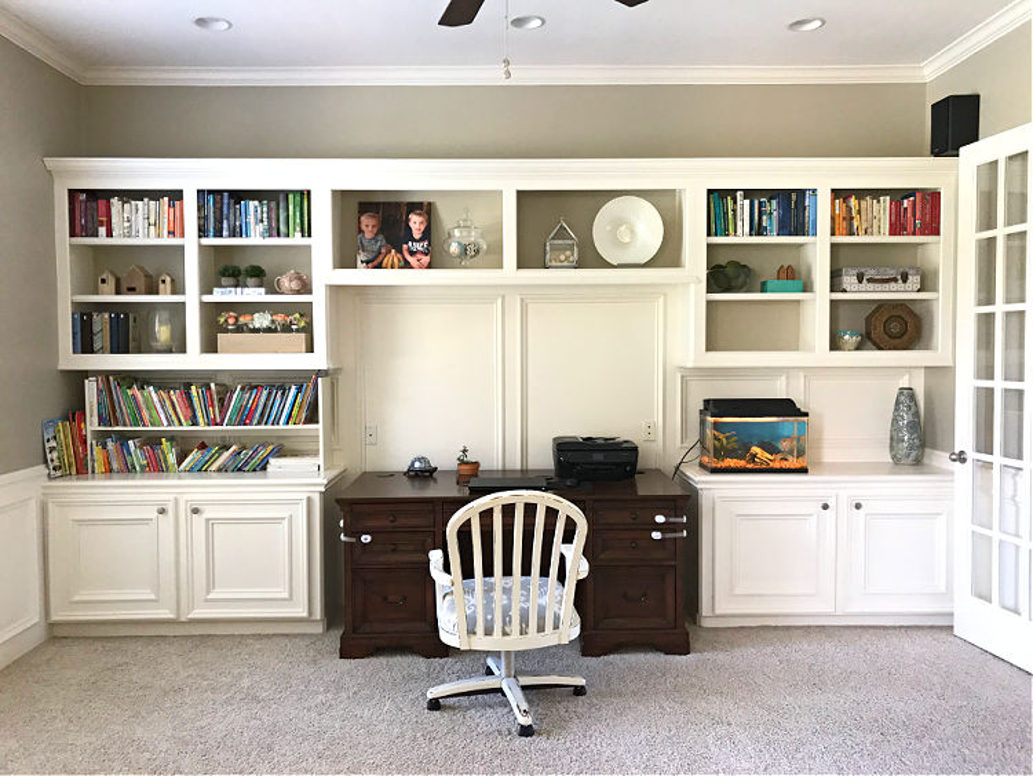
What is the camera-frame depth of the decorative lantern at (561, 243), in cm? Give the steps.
Edge pixels: (562, 219), (562, 268)
Real size across the line of sight ≈ 24.7 cm
Size in the image = 268 - 219 = 49 px
Focal length ≈ 820 px
Distance = focal length * real size / size in the image = 820 * 24.7 / 49 = 413.3 cm
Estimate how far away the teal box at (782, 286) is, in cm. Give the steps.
Edge pixels: (760, 286), (803, 286)
Real size across the line of sight ≈ 21.5 cm
Size in the image = 803 - 760 = 43 px
Distance = focal length * real size / size in the image = 820 * 21.5 / 43 = 410.0 cm
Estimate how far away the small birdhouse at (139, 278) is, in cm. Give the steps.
Edge pixels: (120, 280), (154, 280)
Real size across the line of sight ≈ 16.6 cm
Size in the image = 154 - 120 = 34 px
Distance = focal length * real size / size in the image = 820 * 16.6 / 34 = 400.4 cm
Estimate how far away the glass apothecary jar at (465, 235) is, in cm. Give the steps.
Edge pixels: (452, 225), (478, 257)
Real size across the line of sight ≈ 20.7 cm
Size in the image = sqrt((478 - 452)^2 + (257 - 225)^2) = 41 px
Distance = focal length * real size / size in the image = 820 * 20.7 / 41 = 414.0 cm
